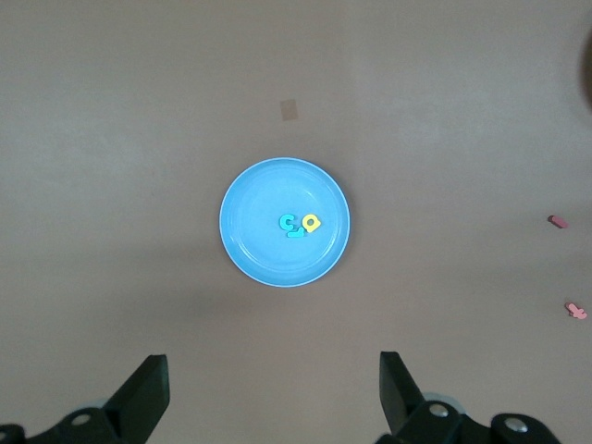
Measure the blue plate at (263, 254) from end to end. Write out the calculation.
Physical span ~ 19.7 cm
Endpoints: (219, 222), (350, 222)
Span in the image = 350 - 219 = 131 px
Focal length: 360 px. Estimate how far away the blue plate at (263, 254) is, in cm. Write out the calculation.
Depth = focal length * physical span / span in the image = 360 * 19.7 / 131 = 54.1 cm
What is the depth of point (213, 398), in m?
0.61
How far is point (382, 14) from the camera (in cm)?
51.5
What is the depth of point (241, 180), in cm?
53.8
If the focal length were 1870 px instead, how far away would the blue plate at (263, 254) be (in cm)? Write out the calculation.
Depth = focal length * physical span / span in the image = 1870 * 19.7 / 131 = 281.2 cm
